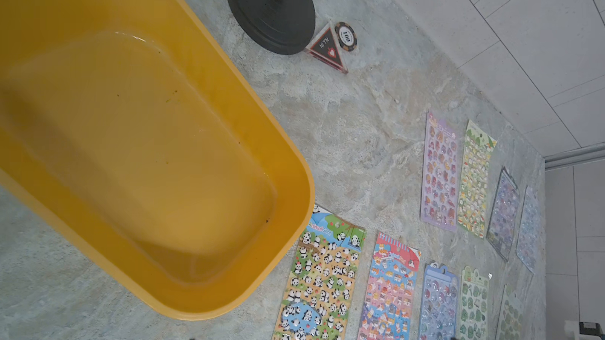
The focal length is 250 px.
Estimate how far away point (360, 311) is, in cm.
32.8
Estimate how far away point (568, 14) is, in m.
0.44
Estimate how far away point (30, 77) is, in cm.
19.4
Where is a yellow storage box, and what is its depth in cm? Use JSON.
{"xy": [298, 188], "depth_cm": 26.0}
